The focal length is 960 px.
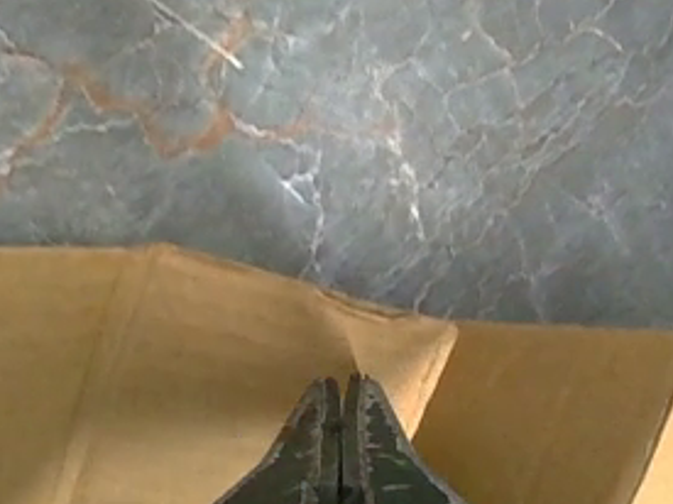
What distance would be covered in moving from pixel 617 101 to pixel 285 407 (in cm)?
10.8

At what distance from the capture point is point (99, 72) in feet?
0.525

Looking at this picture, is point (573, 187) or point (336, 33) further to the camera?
point (573, 187)

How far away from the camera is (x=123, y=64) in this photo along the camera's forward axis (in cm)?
16.2

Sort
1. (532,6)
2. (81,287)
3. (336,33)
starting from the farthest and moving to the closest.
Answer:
(532,6), (336,33), (81,287)

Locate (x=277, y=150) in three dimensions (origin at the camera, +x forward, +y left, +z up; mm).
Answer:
(177, 11, 19)

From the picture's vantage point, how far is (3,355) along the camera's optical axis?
149mm

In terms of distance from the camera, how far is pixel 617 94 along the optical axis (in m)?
0.221

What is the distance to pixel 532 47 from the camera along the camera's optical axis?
0.207 m

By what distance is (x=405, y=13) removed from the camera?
19.1 centimetres

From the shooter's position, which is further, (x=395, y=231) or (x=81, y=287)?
(x=395, y=231)

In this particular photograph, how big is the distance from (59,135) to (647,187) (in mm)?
137

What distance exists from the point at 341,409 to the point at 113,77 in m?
0.068

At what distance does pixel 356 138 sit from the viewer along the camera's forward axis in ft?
0.608

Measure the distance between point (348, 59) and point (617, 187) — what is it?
7.6 centimetres

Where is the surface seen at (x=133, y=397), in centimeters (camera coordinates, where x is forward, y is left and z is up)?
(16.0, 3.4, -2.4)

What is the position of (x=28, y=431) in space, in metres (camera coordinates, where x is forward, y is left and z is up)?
(0.152, 0.049, -0.028)

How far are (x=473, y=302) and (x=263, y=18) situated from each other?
2.82 inches

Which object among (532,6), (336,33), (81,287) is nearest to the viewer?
(81,287)

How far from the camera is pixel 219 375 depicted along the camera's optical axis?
0.167 meters

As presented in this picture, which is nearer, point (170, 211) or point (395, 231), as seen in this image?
point (170, 211)

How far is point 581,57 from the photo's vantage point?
0.704ft

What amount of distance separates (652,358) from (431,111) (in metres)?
0.074
